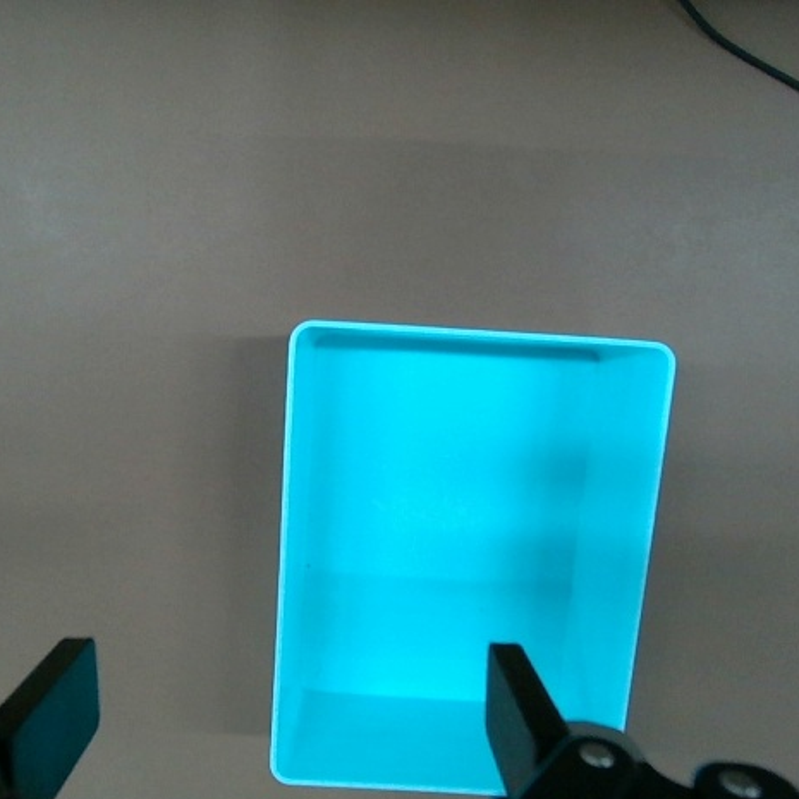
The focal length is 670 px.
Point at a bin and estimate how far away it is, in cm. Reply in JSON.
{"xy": [468, 550], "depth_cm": 53.3}
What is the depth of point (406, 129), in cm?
48.4
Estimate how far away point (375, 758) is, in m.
0.479
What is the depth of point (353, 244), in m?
0.497
